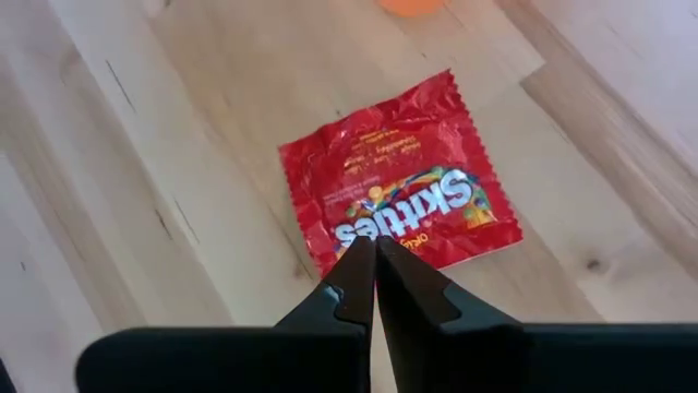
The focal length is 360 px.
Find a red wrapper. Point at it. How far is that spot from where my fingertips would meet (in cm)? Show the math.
Where the fingertips would meet: pixel (382, 255), depth ≈ 10.9 cm
Red wrapper: pixel (390, 176), depth ≈ 14.8 cm
Forward = object depth − fingertip depth = 14.8 − 10.9 = 3.9 cm
Right of the fingertips ≈ 0.7 cm
Down from the fingertips ≈ -2.6 cm
Distance = √(forward² + right² + down²) = √(3.9² + 0.7² + (-2.6)²) = 4.7 cm
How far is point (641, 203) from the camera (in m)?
0.13
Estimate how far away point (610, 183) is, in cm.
13.3
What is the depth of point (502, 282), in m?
0.14
